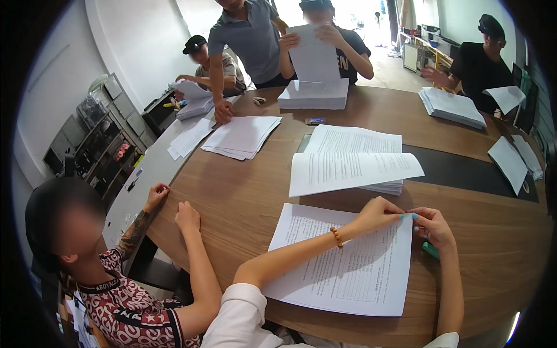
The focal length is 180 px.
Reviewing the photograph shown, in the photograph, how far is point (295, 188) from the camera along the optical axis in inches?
15.87

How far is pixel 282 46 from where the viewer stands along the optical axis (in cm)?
66.1

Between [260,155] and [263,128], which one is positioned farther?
[263,128]

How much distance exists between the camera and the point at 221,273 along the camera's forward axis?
39.6 cm

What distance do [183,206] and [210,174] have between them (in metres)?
0.185

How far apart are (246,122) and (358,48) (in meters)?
0.678

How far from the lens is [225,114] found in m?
0.832

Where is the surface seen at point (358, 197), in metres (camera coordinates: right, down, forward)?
(0.186, 0.055, 0.431)

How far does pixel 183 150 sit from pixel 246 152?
408 millimetres

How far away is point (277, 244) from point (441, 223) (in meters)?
0.355

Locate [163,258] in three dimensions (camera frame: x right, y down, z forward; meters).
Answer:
(-1.045, 0.697, 1.138)

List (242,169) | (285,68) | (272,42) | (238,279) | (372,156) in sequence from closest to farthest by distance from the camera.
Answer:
(238,279)
(372,156)
(242,169)
(285,68)
(272,42)

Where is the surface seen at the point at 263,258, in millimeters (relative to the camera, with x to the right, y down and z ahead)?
(-40, 142, 287)

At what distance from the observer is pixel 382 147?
1.621 feet

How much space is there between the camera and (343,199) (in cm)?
43.7

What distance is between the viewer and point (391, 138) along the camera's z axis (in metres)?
0.503

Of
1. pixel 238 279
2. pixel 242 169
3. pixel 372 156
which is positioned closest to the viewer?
pixel 238 279

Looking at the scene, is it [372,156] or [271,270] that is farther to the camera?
[372,156]

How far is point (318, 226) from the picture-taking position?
371 mm

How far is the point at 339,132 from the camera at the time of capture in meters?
0.564

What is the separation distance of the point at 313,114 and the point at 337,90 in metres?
0.163

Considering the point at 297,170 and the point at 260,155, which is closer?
the point at 297,170

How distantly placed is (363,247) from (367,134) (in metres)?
0.372
